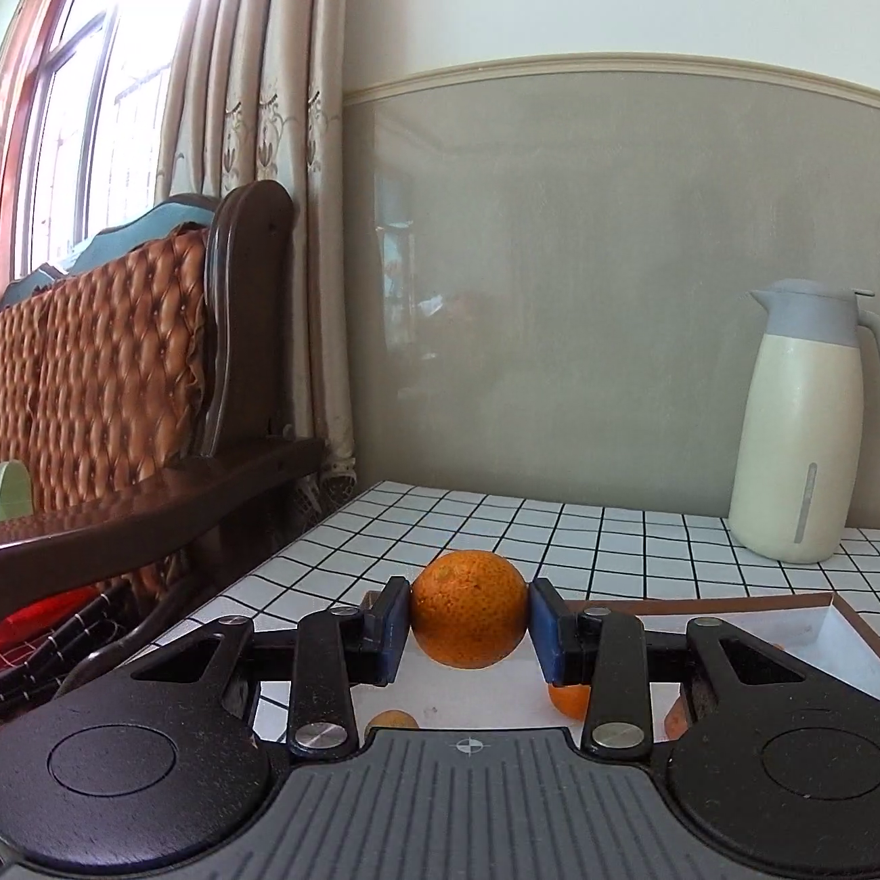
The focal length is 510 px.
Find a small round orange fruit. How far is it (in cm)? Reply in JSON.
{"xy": [468, 600], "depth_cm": 13.3}
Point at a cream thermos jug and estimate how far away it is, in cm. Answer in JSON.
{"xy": [795, 474], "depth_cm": 40.2}
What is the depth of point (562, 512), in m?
0.568
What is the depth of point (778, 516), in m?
0.420
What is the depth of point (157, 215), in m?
0.587
